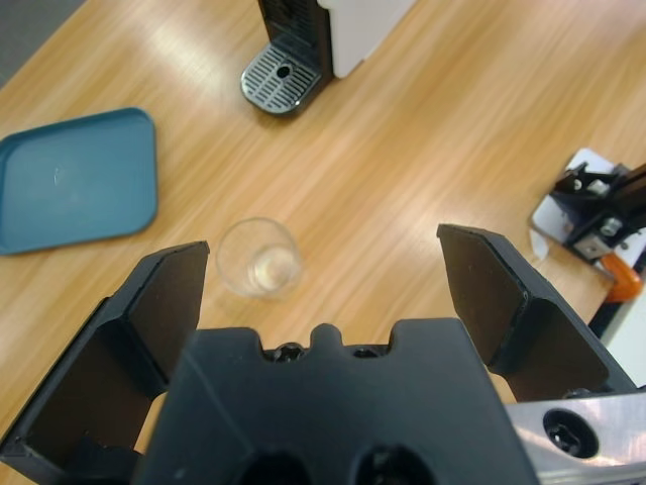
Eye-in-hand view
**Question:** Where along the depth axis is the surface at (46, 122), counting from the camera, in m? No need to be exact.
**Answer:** about 0.40 metres

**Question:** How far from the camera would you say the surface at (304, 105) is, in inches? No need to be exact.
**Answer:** about 14 inches

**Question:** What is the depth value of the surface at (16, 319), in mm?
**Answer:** about 353 millimetres

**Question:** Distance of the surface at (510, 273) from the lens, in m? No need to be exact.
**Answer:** about 0.08 metres

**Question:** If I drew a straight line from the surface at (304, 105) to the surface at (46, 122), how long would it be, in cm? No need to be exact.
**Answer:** about 36 centimetres

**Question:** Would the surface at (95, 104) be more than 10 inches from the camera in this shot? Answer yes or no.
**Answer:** yes

